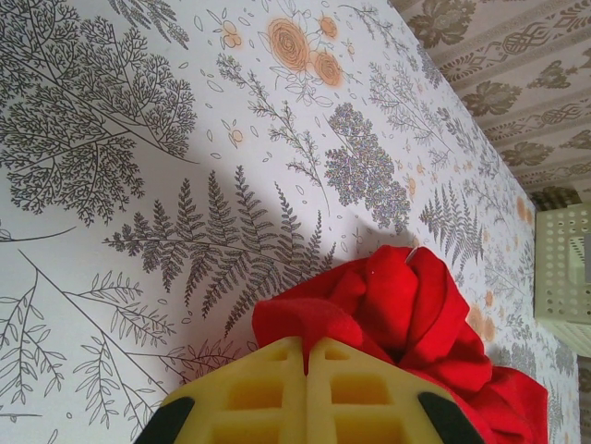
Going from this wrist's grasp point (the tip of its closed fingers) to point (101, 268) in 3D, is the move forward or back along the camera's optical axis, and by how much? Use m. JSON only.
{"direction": "forward", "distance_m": 0.073}

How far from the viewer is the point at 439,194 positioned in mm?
397

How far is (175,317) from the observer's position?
7.36 inches

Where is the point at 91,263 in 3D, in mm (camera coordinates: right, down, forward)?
(-95, 19, 164)

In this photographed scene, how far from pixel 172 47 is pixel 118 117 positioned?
5.6 cm

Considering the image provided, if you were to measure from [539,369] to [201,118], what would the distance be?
0.628 meters

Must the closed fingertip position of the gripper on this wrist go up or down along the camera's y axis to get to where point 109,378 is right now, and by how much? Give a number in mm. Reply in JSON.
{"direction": "down", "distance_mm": 37}

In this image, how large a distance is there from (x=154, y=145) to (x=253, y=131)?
2.67 inches

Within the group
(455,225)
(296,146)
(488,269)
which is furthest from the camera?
(488,269)

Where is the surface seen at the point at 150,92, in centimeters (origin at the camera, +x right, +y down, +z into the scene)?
(-7.9, -6.9, 19.1)

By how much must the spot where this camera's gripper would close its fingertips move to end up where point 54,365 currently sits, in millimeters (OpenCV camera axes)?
(-105, 26, 57)

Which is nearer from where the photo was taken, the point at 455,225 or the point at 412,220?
the point at 412,220

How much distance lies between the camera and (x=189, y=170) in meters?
0.202

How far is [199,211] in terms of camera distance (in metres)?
0.203

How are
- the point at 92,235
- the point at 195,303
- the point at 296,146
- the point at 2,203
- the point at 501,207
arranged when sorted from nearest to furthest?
the point at 2,203
the point at 92,235
the point at 195,303
the point at 296,146
the point at 501,207

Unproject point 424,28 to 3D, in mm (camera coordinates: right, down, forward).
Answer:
(146, -226, 415)

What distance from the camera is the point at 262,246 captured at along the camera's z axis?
229 mm

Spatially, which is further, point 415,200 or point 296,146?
point 415,200

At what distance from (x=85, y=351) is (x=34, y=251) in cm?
4.9

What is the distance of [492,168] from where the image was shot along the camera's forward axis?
1.698 ft

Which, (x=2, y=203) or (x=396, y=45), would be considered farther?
(x=396, y=45)

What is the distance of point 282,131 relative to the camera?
252 mm

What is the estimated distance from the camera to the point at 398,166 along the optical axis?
0.347 m

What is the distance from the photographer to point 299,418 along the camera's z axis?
0.058 m

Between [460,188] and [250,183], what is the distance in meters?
0.307

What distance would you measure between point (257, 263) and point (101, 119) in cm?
11.5

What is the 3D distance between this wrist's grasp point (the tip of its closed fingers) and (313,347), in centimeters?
1.1
